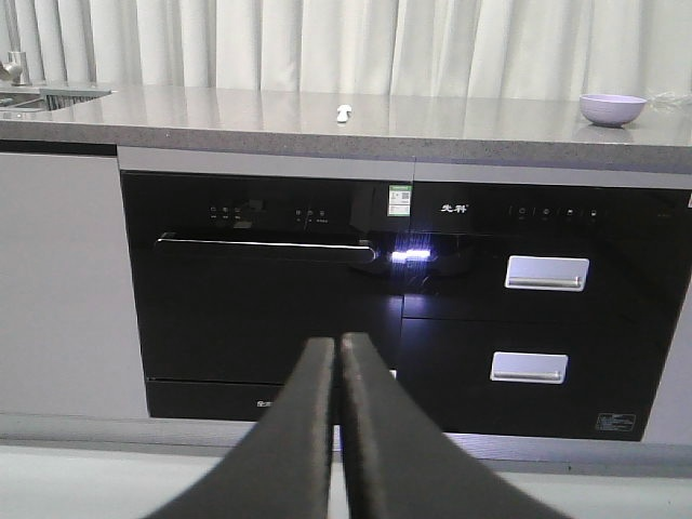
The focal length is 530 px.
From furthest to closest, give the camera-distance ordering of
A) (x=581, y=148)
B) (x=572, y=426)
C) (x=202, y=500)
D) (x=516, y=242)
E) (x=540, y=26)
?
(x=540, y=26) > (x=572, y=426) > (x=516, y=242) > (x=581, y=148) > (x=202, y=500)

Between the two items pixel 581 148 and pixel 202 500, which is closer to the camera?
pixel 202 500

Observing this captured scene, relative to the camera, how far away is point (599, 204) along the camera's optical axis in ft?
3.459

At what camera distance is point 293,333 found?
3.777ft

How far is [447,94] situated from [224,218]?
0.847 meters

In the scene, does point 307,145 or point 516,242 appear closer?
point 307,145

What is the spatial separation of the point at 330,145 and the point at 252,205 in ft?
0.638

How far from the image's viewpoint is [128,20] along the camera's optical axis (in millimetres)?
1580

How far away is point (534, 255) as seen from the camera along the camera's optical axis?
110.1 centimetres

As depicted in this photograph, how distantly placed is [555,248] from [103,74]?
4.429ft

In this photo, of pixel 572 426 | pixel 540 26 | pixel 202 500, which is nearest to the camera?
pixel 202 500

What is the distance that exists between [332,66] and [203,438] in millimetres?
1054

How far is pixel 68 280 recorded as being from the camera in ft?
3.732

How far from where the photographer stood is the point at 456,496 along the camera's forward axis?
64mm

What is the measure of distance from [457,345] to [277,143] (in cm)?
58.8

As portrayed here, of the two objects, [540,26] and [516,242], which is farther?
[540,26]

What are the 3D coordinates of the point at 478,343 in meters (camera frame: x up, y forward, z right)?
(-0.232, 1.186, 0.320)

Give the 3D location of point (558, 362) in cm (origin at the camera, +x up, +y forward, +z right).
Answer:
(-27.5, 119.6, 49.7)

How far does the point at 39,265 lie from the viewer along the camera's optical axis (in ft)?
3.266

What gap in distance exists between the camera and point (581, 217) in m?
1.066

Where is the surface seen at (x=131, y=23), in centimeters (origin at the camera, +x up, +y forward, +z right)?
(62.1, 157.8, -58.1)

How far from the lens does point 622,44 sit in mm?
1512

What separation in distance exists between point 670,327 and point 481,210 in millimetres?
493
